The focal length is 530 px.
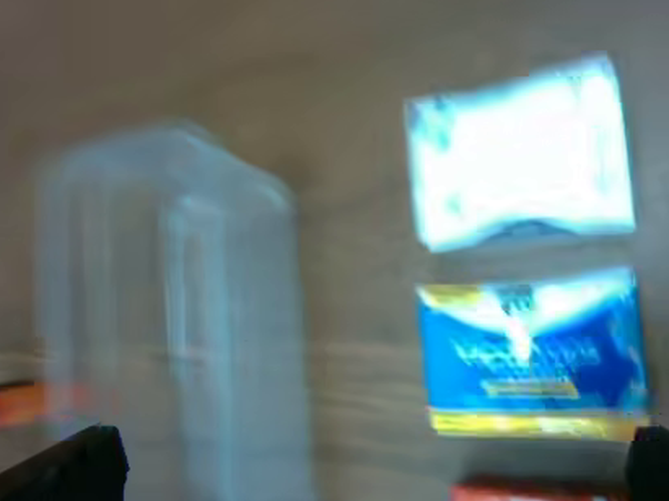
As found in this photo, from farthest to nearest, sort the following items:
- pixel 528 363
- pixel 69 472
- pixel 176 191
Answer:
1. pixel 176 191
2. pixel 528 363
3. pixel 69 472

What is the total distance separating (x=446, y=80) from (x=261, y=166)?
14.6 centimetres

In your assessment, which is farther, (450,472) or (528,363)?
(450,472)

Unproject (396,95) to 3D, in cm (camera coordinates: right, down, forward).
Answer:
(4.1, -10.1, 34.4)

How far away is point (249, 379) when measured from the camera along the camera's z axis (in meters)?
0.385

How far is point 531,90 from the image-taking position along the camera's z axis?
0.868 ft

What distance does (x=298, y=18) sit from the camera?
0.383 meters

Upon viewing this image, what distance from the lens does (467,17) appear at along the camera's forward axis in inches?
12.75

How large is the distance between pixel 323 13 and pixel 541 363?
0.899 ft

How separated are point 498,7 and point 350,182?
0.462 feet

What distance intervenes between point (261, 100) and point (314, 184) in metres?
0.080

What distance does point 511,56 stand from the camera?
310 mm

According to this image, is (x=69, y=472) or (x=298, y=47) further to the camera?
(x=298, y=47)

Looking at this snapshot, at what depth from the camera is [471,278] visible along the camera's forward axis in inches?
12.40

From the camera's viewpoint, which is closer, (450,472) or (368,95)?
(450,472)

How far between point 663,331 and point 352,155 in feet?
0.700

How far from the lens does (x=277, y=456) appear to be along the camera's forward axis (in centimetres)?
37.2

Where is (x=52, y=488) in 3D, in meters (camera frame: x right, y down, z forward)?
(-0.040, 0.034, 0.077)

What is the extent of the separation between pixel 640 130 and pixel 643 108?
1.2 cm

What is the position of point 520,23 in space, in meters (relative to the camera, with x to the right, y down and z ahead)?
(0.110, -0.135, 0.309)

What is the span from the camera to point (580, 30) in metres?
0.293

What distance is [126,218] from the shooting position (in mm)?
455

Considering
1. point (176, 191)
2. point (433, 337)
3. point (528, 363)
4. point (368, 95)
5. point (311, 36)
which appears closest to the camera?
point (528, 363)
